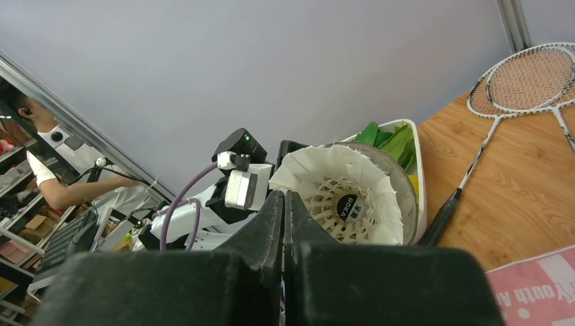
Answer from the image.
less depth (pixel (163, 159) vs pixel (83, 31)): Pixel (83, 31).
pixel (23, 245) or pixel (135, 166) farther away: Pixel (23, 245).
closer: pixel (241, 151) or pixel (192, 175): Pixel (241, 151).
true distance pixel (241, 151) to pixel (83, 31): 52.4 cm.
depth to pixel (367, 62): 75.5 cm.
